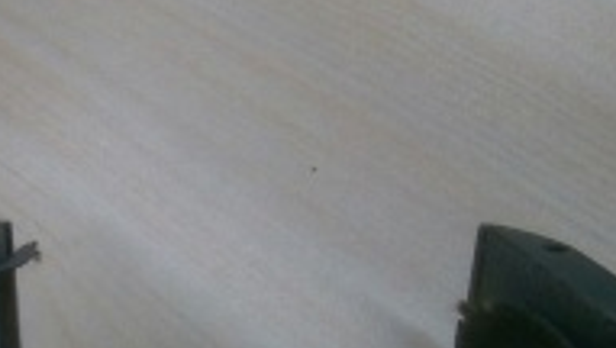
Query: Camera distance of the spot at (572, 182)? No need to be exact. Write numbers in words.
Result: six inches
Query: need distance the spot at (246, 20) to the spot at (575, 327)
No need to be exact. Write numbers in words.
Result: four inches
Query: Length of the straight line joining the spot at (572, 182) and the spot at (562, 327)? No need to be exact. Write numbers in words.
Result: three inches
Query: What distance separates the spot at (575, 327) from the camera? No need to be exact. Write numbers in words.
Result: three inches
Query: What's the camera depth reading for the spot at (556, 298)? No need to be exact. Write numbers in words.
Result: three inches
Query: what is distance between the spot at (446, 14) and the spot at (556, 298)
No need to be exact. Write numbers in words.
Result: four inches
